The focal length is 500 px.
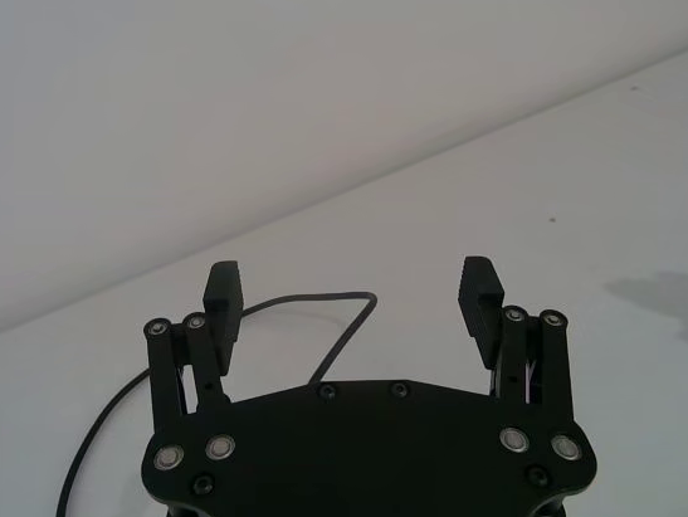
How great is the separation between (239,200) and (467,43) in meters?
0.33

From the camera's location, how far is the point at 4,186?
405 millimetres

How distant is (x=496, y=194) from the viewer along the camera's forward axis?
526 mm

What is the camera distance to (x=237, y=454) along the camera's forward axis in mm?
112

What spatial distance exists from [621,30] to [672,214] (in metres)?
0.34

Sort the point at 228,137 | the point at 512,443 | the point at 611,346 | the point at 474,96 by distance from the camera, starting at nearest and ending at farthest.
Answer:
the point at 512,443, the point at 611,346, the point at 228,137, the point at 474,96

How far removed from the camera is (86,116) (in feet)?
1.36

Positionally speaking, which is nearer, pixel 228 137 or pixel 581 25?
pixel 228 137

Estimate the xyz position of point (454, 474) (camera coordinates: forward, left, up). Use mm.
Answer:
(107, -24, -46)

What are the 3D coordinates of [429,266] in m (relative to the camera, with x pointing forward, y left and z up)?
(0.454, -0.078, -0.007)

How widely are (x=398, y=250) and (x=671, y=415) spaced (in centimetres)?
24.9

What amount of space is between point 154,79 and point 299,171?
171 mm

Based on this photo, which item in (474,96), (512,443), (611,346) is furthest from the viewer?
(474,96)

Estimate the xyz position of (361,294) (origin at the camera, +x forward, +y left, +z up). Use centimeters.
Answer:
(44.0, -1.5, -3.2)

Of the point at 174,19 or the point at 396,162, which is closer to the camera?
the point at 174,19

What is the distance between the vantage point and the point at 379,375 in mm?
376

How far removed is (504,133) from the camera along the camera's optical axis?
0.63 metres

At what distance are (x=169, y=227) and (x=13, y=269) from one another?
0.14m

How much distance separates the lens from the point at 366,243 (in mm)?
497

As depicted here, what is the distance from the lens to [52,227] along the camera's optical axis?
43.6 cm

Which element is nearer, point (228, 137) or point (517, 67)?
point (228, 137)

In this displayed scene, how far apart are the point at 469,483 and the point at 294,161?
45.3 cm

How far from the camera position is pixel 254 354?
0.41 metres
